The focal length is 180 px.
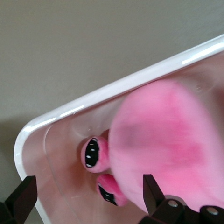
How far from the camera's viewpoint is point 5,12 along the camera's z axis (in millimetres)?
328

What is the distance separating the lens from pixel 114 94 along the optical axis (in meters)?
0.18

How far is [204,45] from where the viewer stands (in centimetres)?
16.6

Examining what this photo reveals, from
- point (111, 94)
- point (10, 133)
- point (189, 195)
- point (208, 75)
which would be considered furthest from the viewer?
point (10, 133)

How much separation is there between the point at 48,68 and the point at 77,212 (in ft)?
0.85

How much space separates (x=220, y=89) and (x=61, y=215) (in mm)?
312

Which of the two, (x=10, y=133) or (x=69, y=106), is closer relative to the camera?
(x=69, y=106)

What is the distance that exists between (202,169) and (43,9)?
0.35 metres

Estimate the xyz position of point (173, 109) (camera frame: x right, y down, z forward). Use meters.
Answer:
(0.067, -0.003, 0.203)

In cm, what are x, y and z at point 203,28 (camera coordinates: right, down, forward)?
(14.2, -13.1, 28.8)

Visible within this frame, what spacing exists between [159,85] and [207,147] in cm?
8.6

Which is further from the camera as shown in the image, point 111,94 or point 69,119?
point 69,119

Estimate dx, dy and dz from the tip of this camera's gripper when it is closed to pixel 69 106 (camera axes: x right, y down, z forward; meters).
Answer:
(-0.025, -0.066, 0.026)

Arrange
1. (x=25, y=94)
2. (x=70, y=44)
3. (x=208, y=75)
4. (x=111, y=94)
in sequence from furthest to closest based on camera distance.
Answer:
(x=25, y=94), (x=70, y=44), (x=208, y=75), (x=111, y=94)

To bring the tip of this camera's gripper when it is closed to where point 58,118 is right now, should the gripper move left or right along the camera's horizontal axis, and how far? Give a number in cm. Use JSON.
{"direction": "left", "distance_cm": 3.9}

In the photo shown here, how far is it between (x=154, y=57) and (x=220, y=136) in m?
0.17

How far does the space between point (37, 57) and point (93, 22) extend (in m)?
0.12

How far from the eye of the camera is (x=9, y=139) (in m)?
0.38

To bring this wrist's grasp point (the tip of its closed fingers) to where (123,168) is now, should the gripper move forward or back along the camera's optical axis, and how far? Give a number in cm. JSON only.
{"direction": "forward", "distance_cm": 4.7}

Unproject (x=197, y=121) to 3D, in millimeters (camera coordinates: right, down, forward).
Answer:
(95, 10, 203)

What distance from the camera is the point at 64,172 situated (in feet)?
0.98

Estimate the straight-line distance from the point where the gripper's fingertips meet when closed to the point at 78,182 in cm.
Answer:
17.9

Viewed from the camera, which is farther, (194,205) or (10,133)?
(10,133)

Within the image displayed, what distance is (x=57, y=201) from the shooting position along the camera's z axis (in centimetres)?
26.1

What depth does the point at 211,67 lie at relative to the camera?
287 millimetres

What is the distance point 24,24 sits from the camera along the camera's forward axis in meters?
0.33

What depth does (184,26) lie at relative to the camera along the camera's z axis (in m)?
0.29
